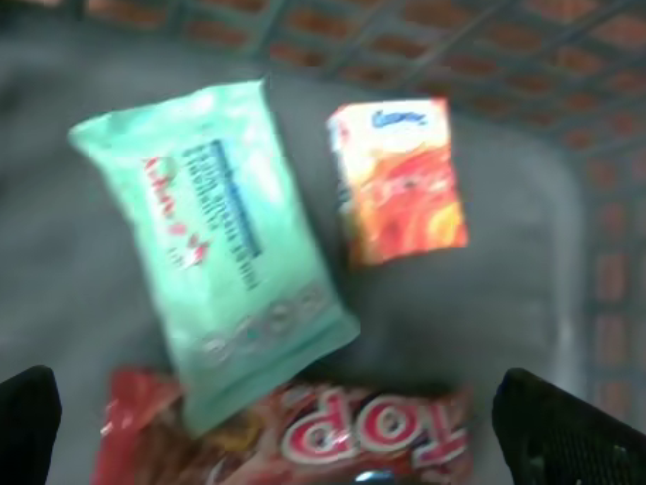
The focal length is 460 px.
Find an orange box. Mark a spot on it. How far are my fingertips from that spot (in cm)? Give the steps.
Where the fingertips would meet: at (267, 393), depth ≈ 9.5 cm
Orange box: at (400, 204), depth ≈ 20.6 cm
Ahead = object depth - fingertip depth = 20.6 - 9.5 = 11.1 cm
Right of the fingertips ≈ 5.9 cm
Down from the fingertips ≈ -4.6 cm
Straight-line distance = √(ahead² + right² + down²) = √(11.1² + 5.9² + (-4.6)²) = 13.4 cm
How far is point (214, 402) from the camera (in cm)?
18.8
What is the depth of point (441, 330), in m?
0.244
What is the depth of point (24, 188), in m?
0.182
